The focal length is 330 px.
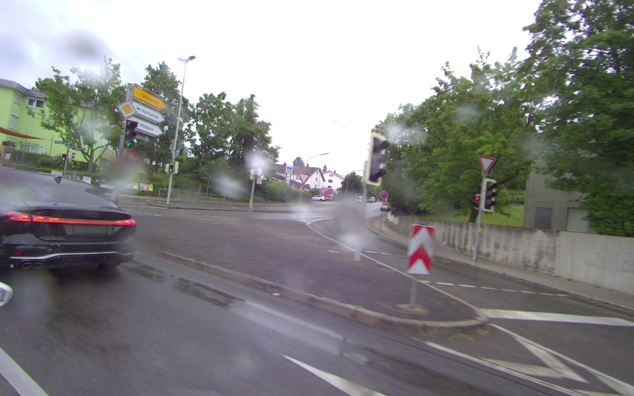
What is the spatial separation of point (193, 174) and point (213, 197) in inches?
159

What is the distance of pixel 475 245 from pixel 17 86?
2123 inches

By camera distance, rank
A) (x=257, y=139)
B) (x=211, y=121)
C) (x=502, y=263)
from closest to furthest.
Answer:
(x=502, y=263)
(x=211, y=121)
(x=257, y=139)

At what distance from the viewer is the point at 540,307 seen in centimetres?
739

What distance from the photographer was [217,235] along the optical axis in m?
10.8

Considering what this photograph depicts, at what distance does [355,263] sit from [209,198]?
36363 millimetres

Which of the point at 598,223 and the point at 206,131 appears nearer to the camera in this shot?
the point at 598,223

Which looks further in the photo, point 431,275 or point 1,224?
point 431,275

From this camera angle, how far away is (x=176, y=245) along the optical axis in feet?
27.0

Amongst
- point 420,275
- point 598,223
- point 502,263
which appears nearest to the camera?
point 420,275

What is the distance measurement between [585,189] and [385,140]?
980cm

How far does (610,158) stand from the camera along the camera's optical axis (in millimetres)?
11881

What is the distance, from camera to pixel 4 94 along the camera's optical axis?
1588 inches

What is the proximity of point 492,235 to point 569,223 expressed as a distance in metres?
9.87

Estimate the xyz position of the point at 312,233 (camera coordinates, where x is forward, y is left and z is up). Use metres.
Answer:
(16.03, 0.30, -1.25)

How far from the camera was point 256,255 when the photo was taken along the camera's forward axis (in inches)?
321

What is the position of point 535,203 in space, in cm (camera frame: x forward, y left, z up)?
(2360, -1575, 27)

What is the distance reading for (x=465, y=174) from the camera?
18335mm

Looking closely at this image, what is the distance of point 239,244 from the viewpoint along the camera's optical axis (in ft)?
31.4

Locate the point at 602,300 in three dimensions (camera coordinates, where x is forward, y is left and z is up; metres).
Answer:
(9.29, -8.09, -2.57)

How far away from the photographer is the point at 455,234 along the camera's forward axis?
18.1m

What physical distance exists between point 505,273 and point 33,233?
13.4 m

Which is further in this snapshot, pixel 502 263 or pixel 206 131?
pixel 206 131
